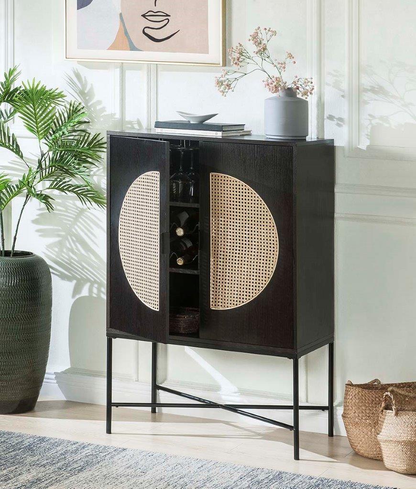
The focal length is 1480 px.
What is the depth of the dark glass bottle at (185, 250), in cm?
603.0
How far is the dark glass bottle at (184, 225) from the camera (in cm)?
602.3
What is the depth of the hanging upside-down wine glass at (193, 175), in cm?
597.0
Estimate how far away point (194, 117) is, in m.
6.030
